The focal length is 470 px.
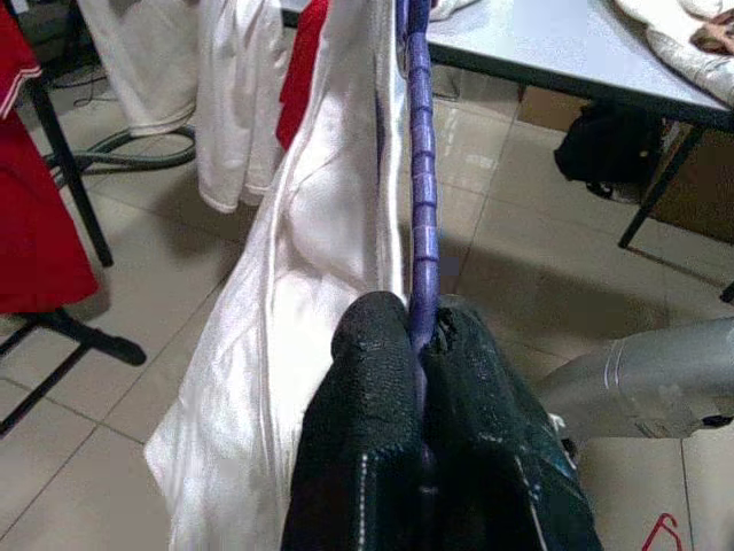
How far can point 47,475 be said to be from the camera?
820mm

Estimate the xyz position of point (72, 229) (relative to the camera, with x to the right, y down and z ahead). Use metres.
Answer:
(-0.529, -0.083, 0.818)

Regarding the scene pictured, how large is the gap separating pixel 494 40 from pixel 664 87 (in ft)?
0.610

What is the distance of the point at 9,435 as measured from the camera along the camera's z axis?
33.60 inches

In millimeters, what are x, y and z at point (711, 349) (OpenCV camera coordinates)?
(291, 63, 390)

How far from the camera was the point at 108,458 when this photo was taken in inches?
33.36

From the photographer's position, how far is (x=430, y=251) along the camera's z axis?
3.38 inches

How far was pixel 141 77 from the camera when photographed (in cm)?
61.5

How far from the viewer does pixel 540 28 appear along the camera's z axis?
1.798ft

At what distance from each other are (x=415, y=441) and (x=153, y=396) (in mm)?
999

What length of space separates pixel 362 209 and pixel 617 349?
41.5cm

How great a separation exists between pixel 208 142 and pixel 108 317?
605 millimetres

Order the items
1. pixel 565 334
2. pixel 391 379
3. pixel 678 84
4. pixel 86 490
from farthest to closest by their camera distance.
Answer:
1. pixel 565 334
2. pixel 86 490
3. pixel 678 84
4. pixel 391 379

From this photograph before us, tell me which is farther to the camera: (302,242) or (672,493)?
(672,493)

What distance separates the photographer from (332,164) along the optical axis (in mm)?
173

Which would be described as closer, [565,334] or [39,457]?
[39,457]

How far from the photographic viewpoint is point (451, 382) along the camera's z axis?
0.067 metres

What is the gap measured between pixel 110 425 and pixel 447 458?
100.1 cm

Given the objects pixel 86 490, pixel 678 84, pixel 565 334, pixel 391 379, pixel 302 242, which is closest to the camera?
pixel 391 379

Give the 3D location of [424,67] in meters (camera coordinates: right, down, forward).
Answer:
(0.014, -0.053, 0.116)

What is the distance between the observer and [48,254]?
81.5 centimetres

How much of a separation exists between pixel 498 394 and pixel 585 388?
18.99 inches

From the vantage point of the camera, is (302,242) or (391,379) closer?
(391,379)
